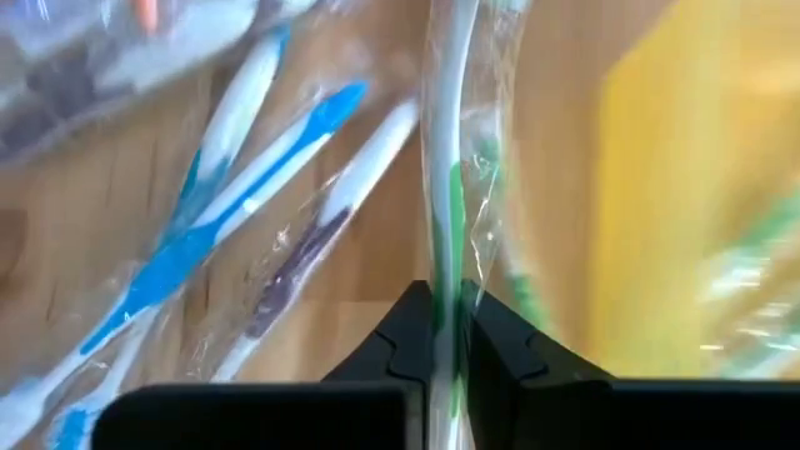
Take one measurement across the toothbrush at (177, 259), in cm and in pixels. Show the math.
Real size ≈ 1.3 cm
Edges: (163, 245), (190, 273)
Size in pixels = √((190 - 163)² + (273 - 245)²) = 39 px
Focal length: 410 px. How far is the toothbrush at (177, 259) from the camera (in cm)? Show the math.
Depth = focal length × real size / size in pixels = 410 × 1.3 / 39 = 13.7 cm
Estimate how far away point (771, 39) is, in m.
0.195
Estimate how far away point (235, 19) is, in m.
0.146
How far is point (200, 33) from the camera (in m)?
0.143
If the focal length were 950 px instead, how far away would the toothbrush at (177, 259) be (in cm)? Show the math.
Depth = focal length × real size / size in pixels = 950 × 1.3 / 39 = 31.7 cm
